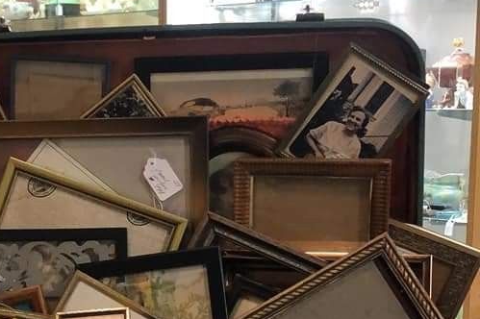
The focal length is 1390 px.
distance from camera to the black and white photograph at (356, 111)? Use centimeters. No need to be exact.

171 cm

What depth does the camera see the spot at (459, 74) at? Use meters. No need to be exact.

3.04 m

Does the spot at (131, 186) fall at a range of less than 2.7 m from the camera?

Yep

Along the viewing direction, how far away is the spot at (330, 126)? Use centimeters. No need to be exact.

173 cm

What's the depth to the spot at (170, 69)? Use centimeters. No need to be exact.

179 cm

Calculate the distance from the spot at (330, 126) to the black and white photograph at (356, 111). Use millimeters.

37 mm

